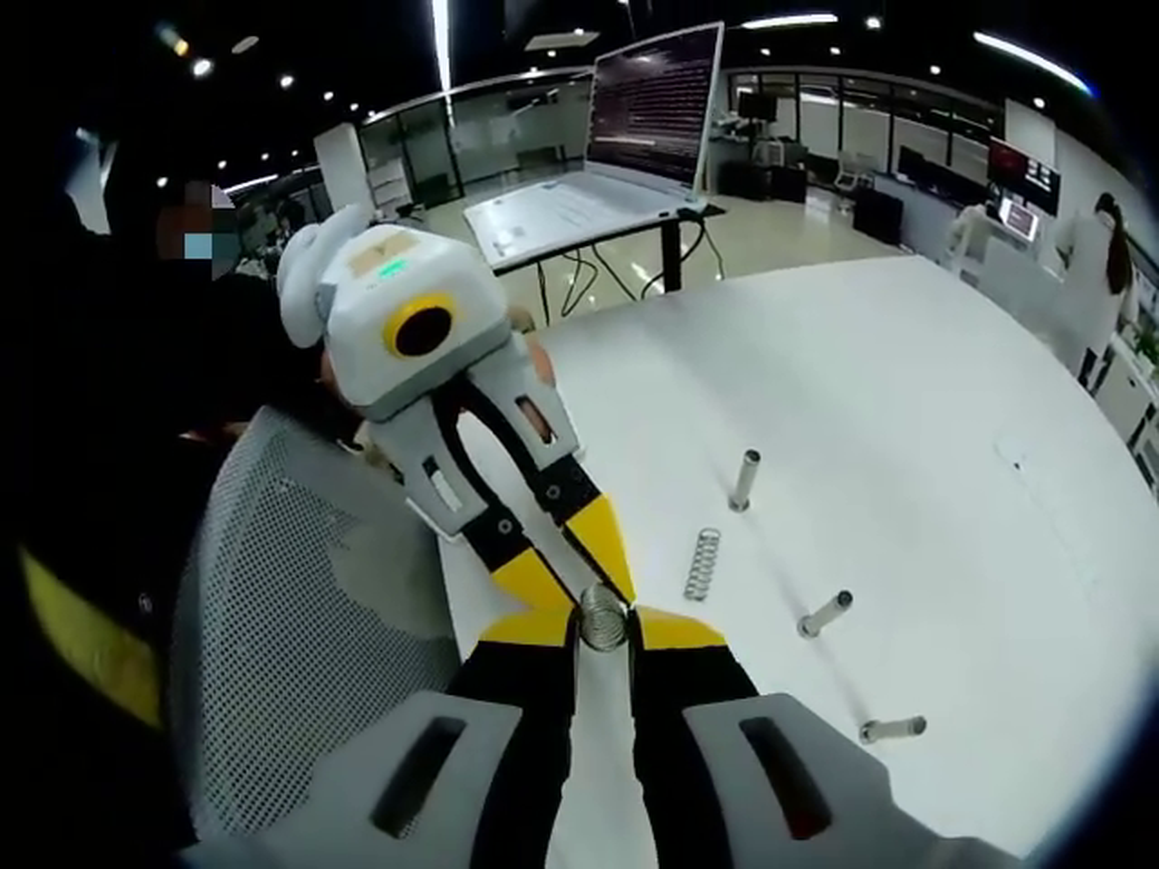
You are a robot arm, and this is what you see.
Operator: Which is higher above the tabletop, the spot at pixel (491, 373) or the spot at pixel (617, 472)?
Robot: The spot at pixel (491, 373).
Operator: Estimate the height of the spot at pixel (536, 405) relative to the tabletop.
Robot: 145 millimetres.
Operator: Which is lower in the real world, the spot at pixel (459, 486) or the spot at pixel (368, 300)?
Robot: The spot at pixel (459, 486).
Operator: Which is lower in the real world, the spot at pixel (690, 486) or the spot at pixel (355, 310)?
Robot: The spot at pixel (690, 486).
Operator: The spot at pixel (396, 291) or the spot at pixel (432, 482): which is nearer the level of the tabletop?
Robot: The spot at pixel (432, 482).
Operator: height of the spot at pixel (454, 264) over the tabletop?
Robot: 217 millimetres.
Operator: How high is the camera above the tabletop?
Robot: 253 millimetres.
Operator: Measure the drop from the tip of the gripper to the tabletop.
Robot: 119 millimetres.
